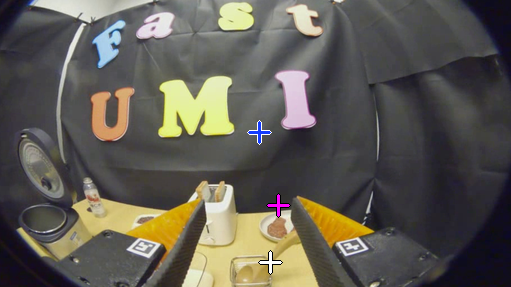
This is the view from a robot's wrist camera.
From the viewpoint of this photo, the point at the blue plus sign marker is 79.3 centimeters away.
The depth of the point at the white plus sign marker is 27.4 centimeters.
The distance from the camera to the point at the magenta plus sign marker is 82.1 centimeters.
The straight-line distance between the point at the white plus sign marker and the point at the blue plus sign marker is 60.7 centimeters.
